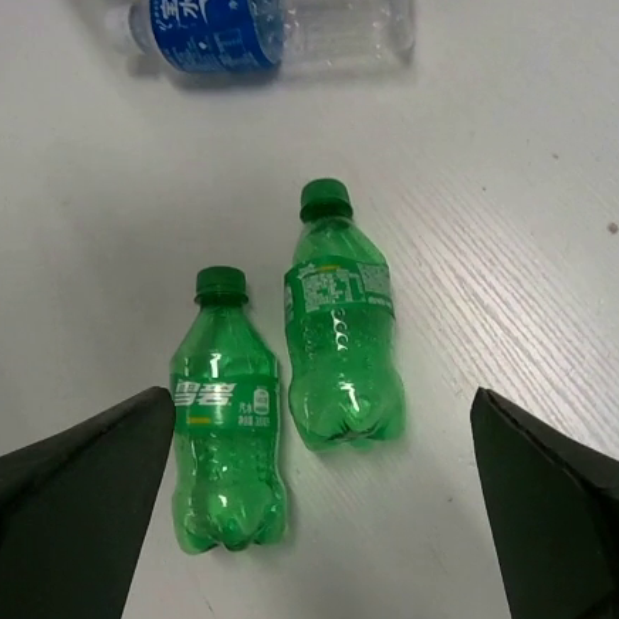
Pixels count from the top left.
Query: Which vertical direction in the frame gets the bottle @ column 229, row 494 over to the blue label?
Options: up | down
Result: up
Query: Gripper needs clearance from the bottle. Right or left?
Options: right | left
Result: right
Query: So in this frame, is the blue label off to the left or the right of the gripper?
Options: left | right
Result: left
